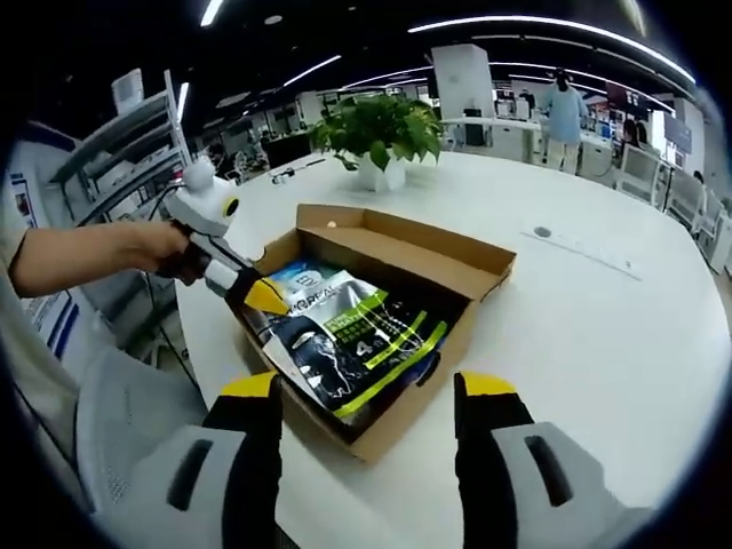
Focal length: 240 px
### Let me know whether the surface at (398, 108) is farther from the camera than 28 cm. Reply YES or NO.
YES

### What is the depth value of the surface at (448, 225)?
Estimated at 46.1 cm.

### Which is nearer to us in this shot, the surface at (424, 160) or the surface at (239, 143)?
The surface at (424, 160), it seems.

